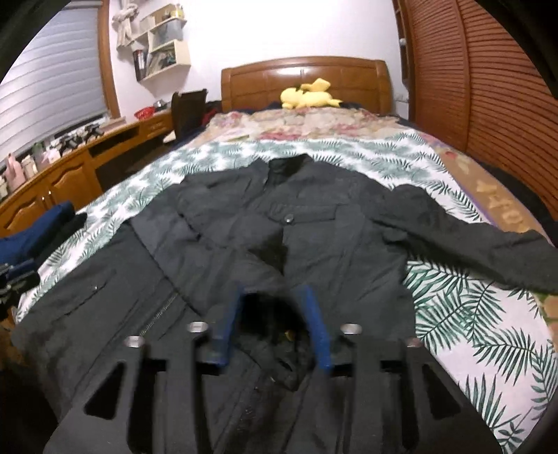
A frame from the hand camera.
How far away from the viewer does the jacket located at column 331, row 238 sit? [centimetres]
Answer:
~28.4 centimeters
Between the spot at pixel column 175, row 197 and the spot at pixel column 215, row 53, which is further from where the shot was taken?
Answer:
the spot at pixel column 215, row 53
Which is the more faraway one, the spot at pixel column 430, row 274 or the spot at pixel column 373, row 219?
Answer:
the spot at pixel column 373, row 219
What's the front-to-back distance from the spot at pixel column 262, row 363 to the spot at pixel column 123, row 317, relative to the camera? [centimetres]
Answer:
~4.4 centimeters
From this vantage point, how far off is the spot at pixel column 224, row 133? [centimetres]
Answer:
~120.4 centimeters
